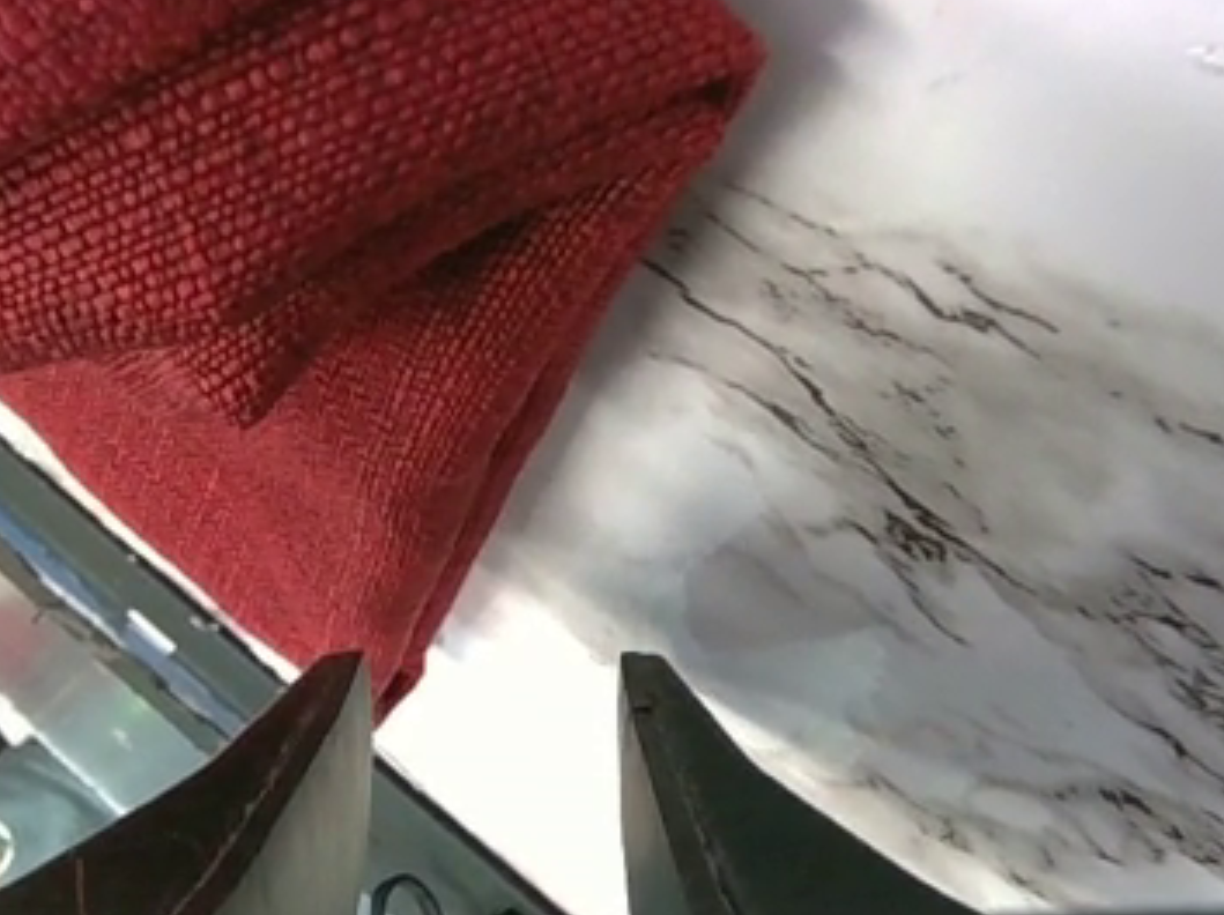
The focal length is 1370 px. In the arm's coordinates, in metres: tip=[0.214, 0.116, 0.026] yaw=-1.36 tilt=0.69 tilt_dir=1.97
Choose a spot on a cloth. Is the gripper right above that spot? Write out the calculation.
Cloth: at (202, 57)
Spot straight below the gripper: (578, 588)
Gap right in the image ≈ -0.006 m
Gap up in the image ≈ 0.088 m
Image right, in the arm's axes = (cos(yaw), sin(yaw)) = (cos(-1.36), sin(-1.36)) = (0.209, -0.978)
Image up, in the arm's axes = (-sin(yaw), cos(yaw)) = (0.978, 0.209)
Move = gap right * image right + gap up * image up = -0.006 * (0.209, -0.978) + 0.088 * (0.978, 0.209) = (0.085, 0.024) m
Goal = tip + move = (0.214, 0.116) + (0.085, 0.024) = (0.299, 0.140) m
Distance to move = sqrt(0.085^2 + 0.024^2) = 0.088 m
Lined up (within 0.02 m)? 0.088 >= 0.02, so no
